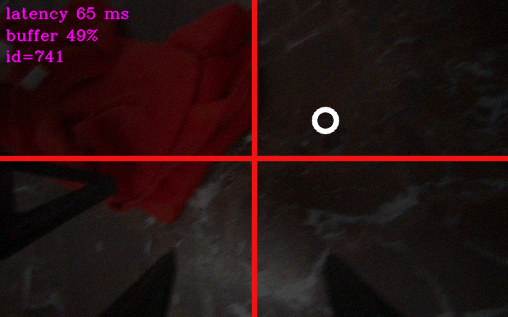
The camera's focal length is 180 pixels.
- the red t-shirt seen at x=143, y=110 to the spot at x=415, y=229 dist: 254 mm
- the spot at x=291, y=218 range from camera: 161 mm
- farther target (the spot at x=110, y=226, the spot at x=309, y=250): The spot at x=110, y=226
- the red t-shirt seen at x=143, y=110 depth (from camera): 175 mm
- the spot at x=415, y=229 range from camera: 137 mm
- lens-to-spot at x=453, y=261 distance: 130 mm
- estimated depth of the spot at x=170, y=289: 90 mm
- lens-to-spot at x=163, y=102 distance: 167 mm
